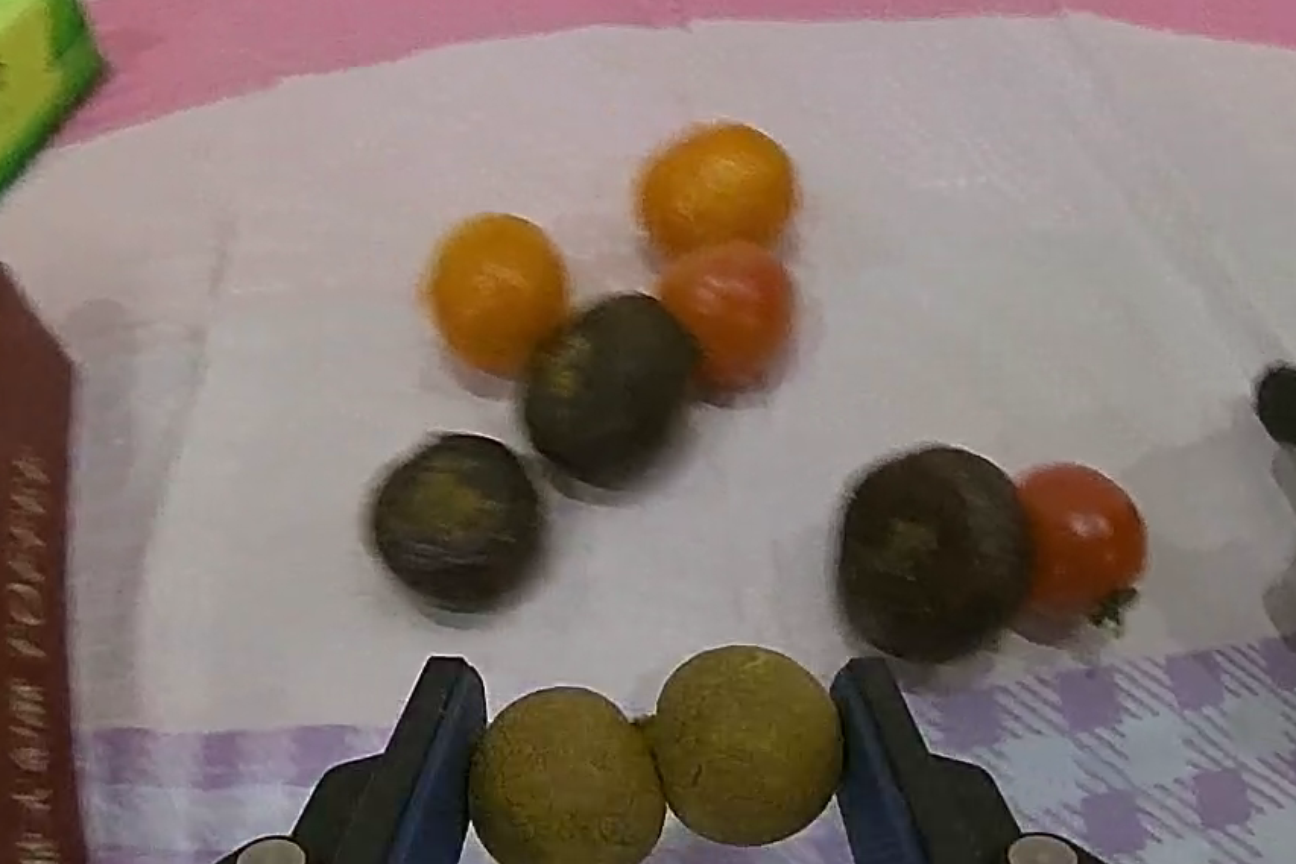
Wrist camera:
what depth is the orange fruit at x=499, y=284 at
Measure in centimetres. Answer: Roughly 20.3 cm from the viewpoint.
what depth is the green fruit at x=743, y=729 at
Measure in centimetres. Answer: Roughly 10.4 cm from the viewpoint.
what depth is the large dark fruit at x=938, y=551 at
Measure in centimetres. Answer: Roughly 15.7 cm from the viewpoint.
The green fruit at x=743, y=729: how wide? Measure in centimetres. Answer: Around 2.2 cm across.
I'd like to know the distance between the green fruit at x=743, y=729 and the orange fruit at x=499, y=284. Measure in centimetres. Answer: Around 12.8 cm.
